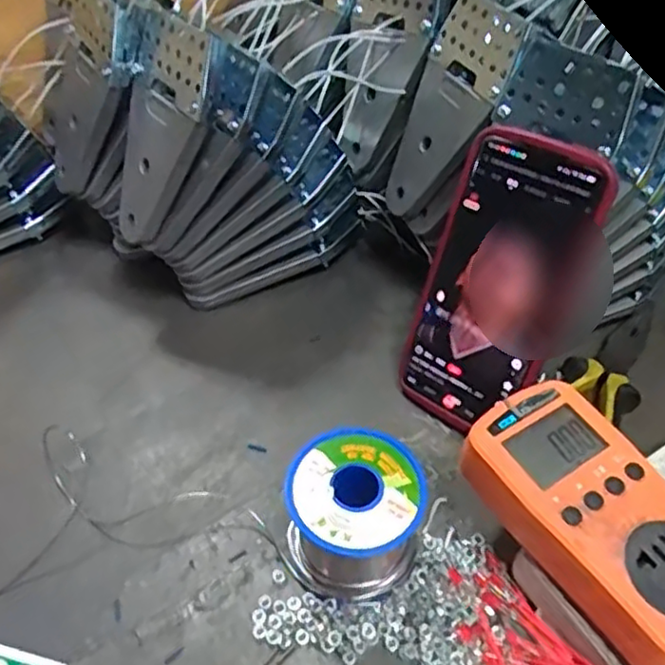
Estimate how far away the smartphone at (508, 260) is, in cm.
38.2
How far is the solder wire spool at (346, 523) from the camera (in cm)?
33.4
